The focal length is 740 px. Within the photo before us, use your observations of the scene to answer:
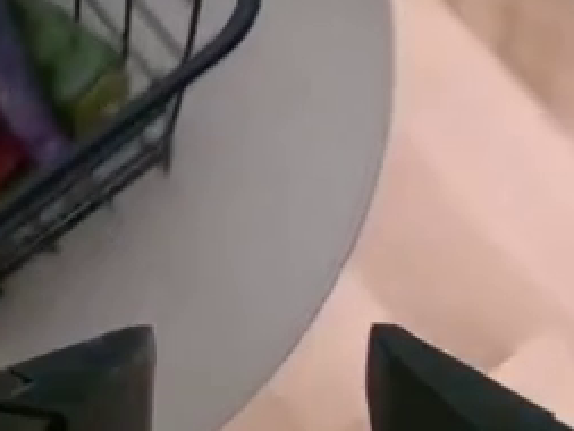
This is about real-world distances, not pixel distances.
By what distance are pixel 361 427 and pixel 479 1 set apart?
0.549 ft

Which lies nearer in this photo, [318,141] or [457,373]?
[457,373]

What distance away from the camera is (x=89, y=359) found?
8.2 cm

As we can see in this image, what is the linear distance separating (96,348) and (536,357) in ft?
0.695

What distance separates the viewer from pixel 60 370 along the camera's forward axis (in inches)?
3.03

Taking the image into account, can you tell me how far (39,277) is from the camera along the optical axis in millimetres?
263

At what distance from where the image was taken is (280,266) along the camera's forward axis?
26.7 cm

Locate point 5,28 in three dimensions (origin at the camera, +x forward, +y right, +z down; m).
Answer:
(0.208, -0.083, -0.055)

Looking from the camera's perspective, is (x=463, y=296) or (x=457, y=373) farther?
(x=463, y=296)

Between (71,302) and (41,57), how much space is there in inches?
3.55

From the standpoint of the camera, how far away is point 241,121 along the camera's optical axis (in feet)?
0.908

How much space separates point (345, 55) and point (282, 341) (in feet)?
0.362

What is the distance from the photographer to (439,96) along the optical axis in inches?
11.23

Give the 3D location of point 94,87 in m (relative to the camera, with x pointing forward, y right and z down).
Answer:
(0.226, -0.061, -0.040)

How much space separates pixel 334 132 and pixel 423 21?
0.190 feet

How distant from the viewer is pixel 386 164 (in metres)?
0.278

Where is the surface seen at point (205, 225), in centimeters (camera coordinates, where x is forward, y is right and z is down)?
(27.0, -3.1, 0.4)

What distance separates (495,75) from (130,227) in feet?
0.488

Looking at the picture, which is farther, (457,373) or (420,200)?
(420,200)

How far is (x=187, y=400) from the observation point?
257 mm

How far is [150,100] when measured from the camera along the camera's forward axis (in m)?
0.155
